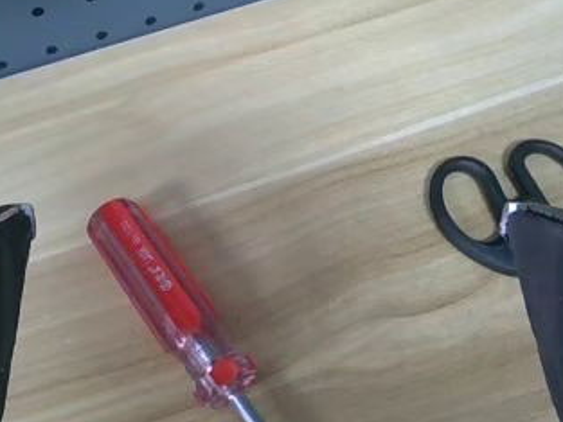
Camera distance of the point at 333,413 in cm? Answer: 24.4
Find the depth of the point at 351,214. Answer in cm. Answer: 28.0
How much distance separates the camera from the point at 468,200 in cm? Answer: 28.2
